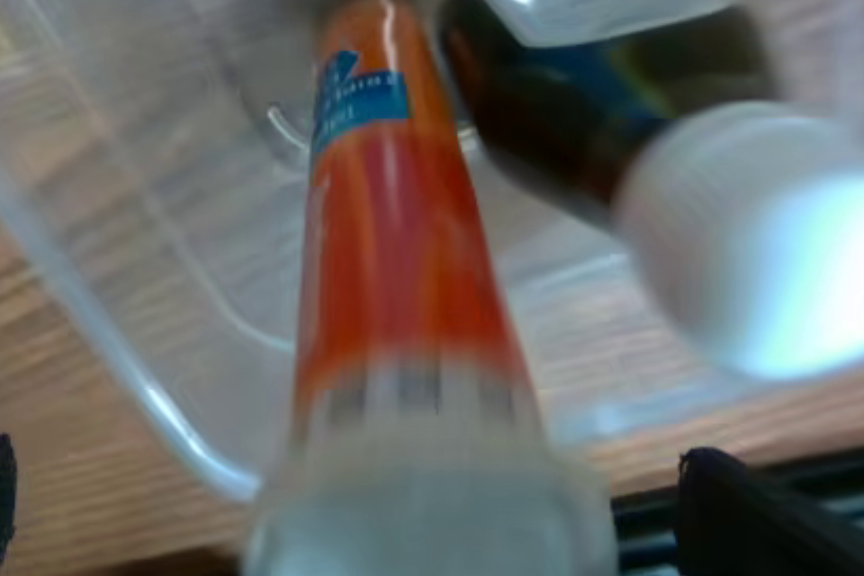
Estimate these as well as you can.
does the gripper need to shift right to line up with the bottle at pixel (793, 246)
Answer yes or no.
Yes.
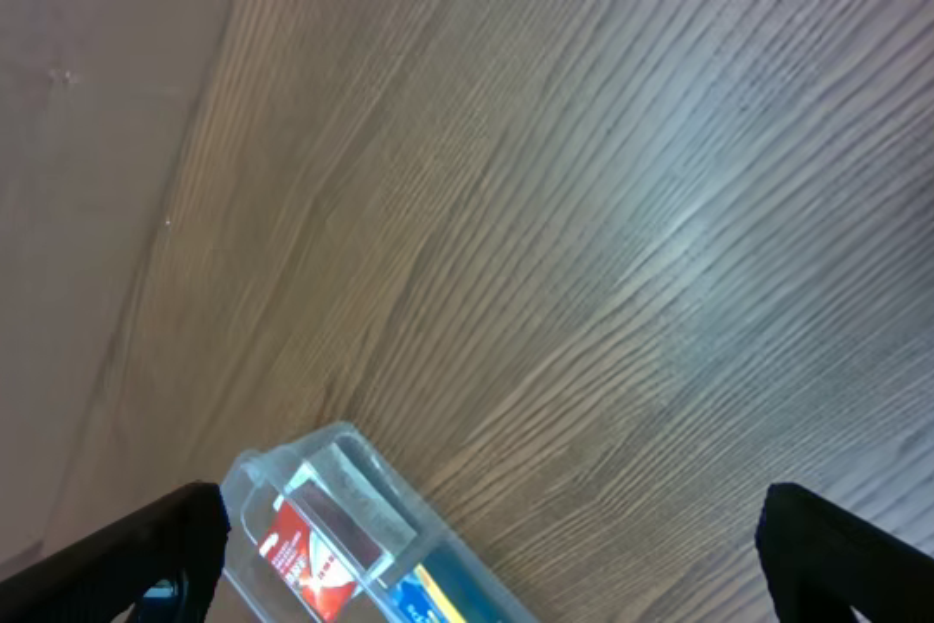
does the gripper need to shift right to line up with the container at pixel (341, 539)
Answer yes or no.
No.
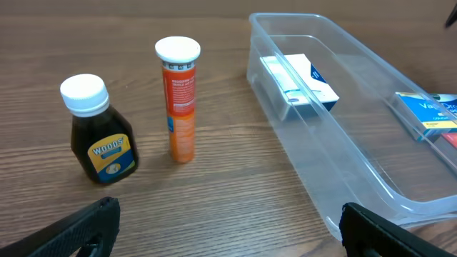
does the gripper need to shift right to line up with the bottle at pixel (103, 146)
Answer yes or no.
No.
